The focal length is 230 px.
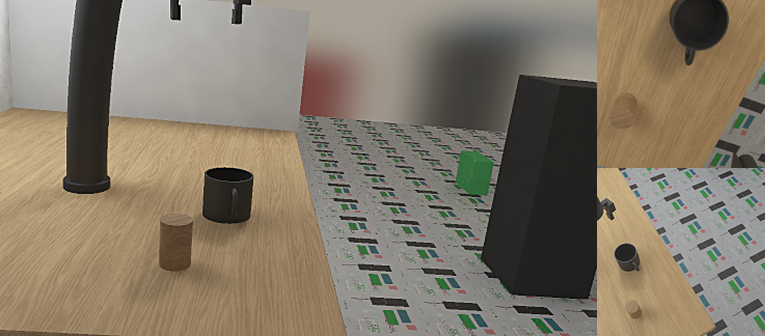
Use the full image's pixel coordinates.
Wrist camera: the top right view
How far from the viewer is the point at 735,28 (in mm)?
470

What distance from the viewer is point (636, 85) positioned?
1.616ft

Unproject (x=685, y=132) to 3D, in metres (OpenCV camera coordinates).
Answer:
(0.010, 0.115, 0.549)

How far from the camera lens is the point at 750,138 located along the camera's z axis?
133.5 centimetres

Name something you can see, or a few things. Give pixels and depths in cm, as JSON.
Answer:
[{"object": "mug", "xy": [698, 22], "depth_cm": 45.4}, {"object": "cylinder", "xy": [624, 111], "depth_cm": 43.2}]

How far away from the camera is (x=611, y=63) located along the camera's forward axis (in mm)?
469

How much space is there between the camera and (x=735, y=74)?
507mm

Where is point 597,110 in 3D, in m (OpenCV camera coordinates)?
(-0.187, 0.059, 0.504)

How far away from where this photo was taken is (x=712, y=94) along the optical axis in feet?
1.703

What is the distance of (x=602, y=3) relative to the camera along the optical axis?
425 mm

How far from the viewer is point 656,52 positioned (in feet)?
1.545
